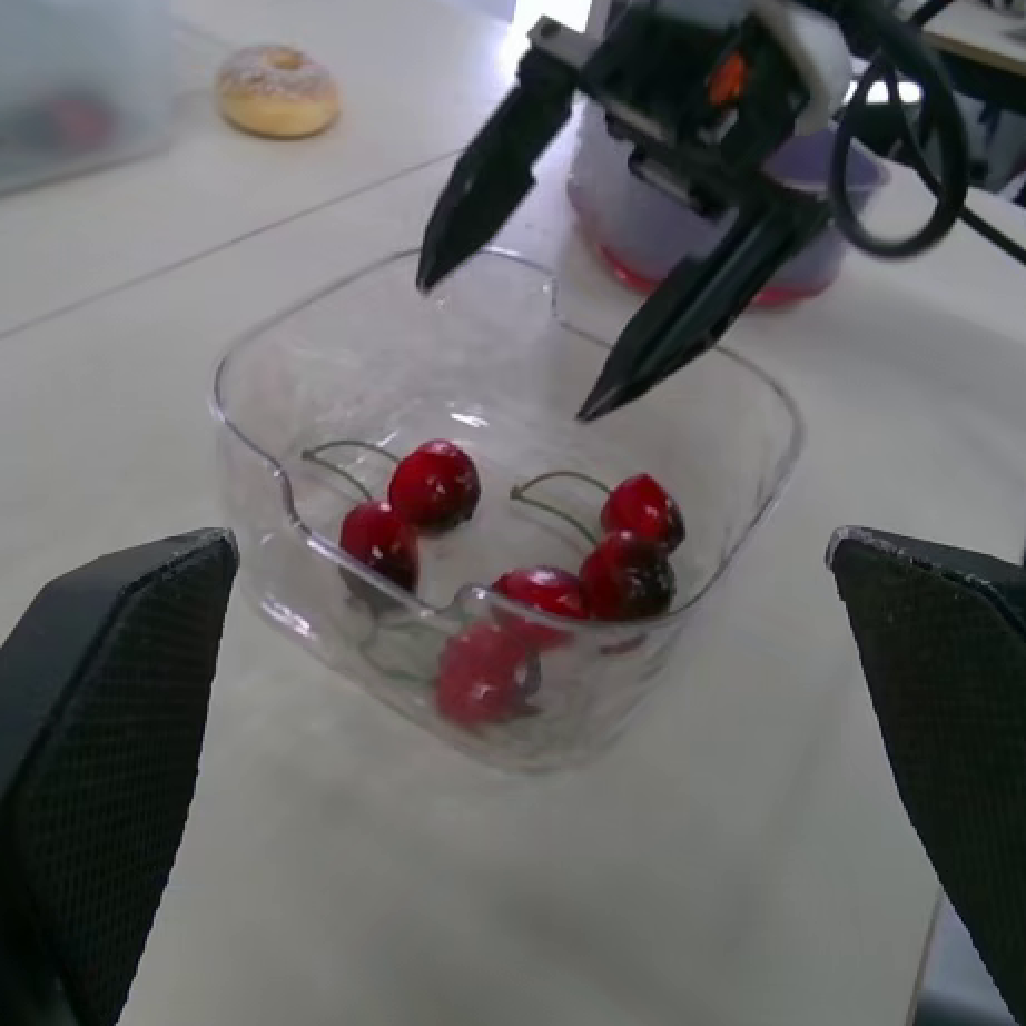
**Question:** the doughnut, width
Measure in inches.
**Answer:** 3.0

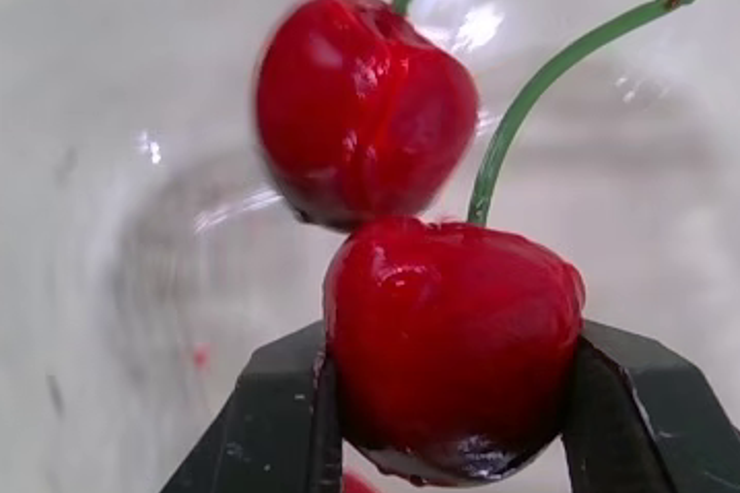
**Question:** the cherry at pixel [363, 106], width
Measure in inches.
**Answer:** 1.1

